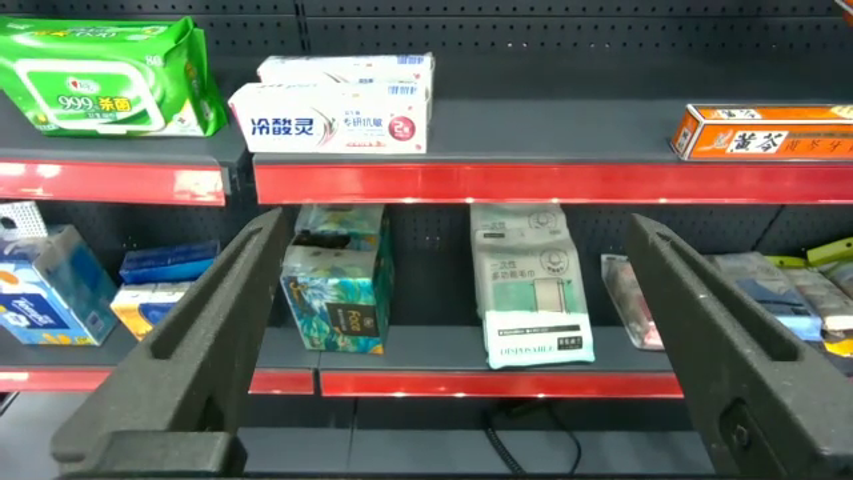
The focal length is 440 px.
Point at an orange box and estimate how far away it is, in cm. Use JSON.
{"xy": [727, 132], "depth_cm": 41.8}
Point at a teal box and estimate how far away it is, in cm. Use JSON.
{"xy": [57, 287], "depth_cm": 68.0}
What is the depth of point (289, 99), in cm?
42.6
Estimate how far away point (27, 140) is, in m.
0.47
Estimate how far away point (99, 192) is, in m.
0.46
